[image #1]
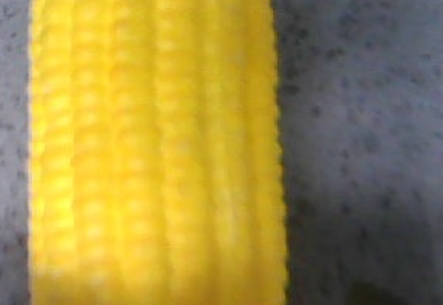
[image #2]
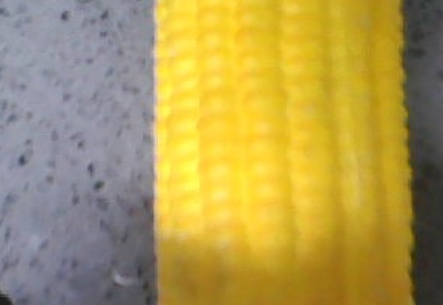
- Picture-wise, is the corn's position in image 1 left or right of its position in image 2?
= left
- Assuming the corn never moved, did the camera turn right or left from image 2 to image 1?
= right
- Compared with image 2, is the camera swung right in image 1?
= yes
